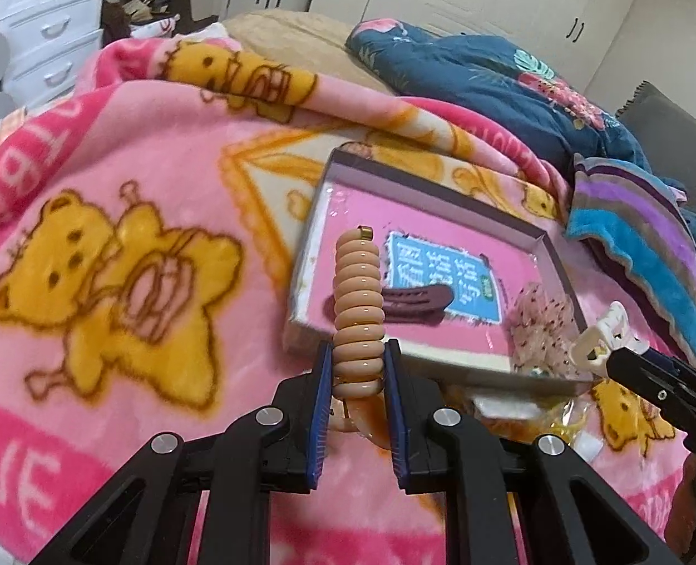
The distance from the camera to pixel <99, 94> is 9.6 in.
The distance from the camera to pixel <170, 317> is 8.4 in.
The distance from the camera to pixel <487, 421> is 8.6 in.
